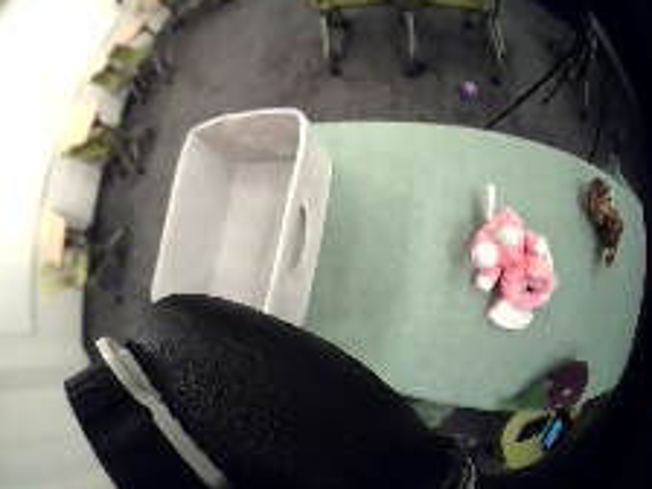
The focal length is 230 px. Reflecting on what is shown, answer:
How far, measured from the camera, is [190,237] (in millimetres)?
372

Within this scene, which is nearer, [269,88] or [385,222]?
[385,222]

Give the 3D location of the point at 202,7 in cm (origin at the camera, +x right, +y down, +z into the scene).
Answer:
(-135.5, -349.0, 180.8)

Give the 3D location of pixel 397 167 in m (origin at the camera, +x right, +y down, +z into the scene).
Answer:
(0.130, -0.126, 0.397)

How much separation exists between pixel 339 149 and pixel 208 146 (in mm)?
254

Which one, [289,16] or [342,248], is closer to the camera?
[342,248]

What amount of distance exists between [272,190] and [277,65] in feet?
4.94

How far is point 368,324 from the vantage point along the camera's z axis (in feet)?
1.29

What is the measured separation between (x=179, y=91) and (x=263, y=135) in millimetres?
2251

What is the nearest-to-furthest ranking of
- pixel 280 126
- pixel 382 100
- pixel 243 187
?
pixel 280 126
pixel 243 187
pixel 382 100

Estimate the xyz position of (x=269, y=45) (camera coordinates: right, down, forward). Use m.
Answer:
(-0.295, -1.615, 1.388)

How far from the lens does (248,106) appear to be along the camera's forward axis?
1.35 m

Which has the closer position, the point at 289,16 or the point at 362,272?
the point at 362,272

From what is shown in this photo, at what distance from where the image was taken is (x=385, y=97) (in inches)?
44.83

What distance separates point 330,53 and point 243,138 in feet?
4.12

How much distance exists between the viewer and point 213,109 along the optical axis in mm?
1431

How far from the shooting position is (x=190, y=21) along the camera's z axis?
1818 mm

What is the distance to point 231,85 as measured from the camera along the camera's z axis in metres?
1.42

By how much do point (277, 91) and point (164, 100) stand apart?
1474mm

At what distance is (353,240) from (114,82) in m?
3.34

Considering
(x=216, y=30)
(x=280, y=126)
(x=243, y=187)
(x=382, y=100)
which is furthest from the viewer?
(x=216, y=30)

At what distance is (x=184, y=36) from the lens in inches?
70.03

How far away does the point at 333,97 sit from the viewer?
1212 millimetres
